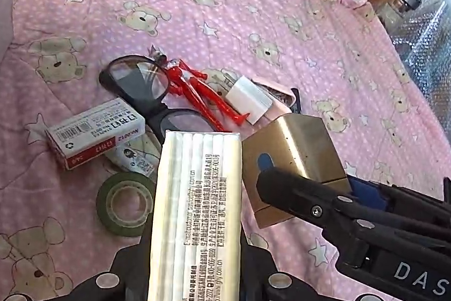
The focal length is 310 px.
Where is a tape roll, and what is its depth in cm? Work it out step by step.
Position in the image: (130, 184)
Endpoints: (120, 236), (128, 172)
Size in the image = sqrt((128 - 120)^2 + (236 - 172)^2) = 64 px
Real size ≈ 4.7 cm
Distance = focal length * real size / size in the image = 310 * 4.7 / 64 = 22.8 cm
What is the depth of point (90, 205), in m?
0.21
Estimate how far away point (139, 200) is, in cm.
22.6
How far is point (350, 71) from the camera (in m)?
0.48
